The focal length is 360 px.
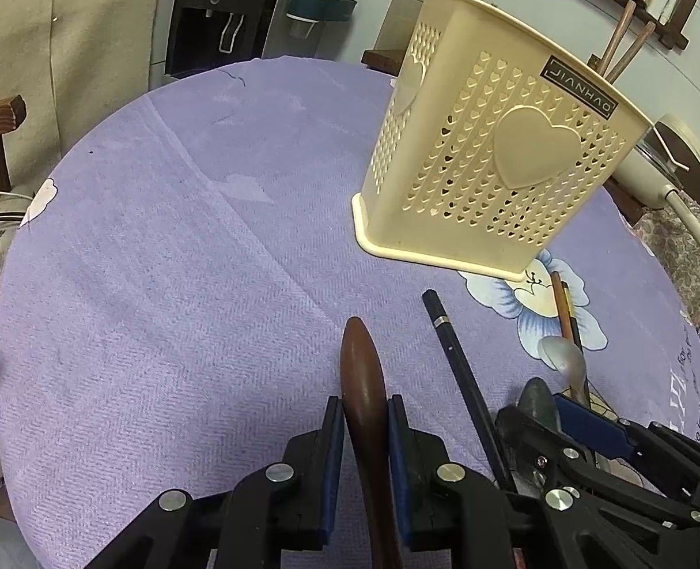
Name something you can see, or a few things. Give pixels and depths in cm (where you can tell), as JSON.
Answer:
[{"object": "spoon", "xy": [364, 388], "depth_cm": 11.5}, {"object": "water dispenser", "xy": [229, 0]}, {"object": "cream perforated utensil holder", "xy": [488, 158], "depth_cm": 16.7}]

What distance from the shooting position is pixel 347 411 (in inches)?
4.53

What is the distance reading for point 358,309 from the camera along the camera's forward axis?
0.18 metres

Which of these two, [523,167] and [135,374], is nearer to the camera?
[135,374]

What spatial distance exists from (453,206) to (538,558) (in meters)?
0.18

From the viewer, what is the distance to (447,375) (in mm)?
172

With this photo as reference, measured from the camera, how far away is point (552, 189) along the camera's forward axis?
0.18 metres

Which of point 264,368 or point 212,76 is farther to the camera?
point 212,76

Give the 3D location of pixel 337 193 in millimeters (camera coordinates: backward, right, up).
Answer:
(-247, -9, 65)

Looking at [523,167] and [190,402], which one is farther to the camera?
[523,167]

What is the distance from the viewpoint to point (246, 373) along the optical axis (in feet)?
0.47

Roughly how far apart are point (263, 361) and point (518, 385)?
5.53 inches

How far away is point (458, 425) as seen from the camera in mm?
153

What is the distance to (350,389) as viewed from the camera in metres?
0.12

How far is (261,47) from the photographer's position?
0.66 meters

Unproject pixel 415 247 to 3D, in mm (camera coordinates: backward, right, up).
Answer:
(-217, 41, 24)

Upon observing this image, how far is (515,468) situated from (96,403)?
7.42 inches

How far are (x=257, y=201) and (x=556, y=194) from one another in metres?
0.19
